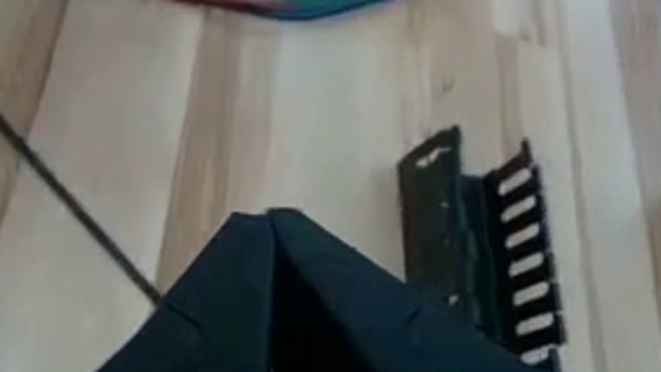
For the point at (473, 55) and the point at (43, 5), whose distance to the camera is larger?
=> The point at (473, 55).
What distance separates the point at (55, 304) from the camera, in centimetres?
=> 30.7 cm.
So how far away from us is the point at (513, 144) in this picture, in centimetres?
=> 44.5 cm.
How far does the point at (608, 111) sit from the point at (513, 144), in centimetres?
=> 7.9 cm.
